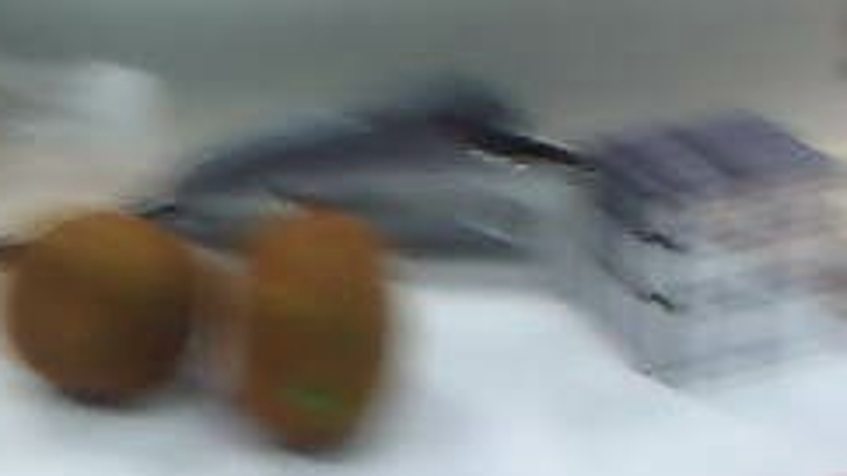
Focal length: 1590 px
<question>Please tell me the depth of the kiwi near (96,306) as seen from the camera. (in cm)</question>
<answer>Depth: 46 cm.</answer>
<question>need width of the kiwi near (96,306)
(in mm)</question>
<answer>Around 58 mm, I'd say.</answer>
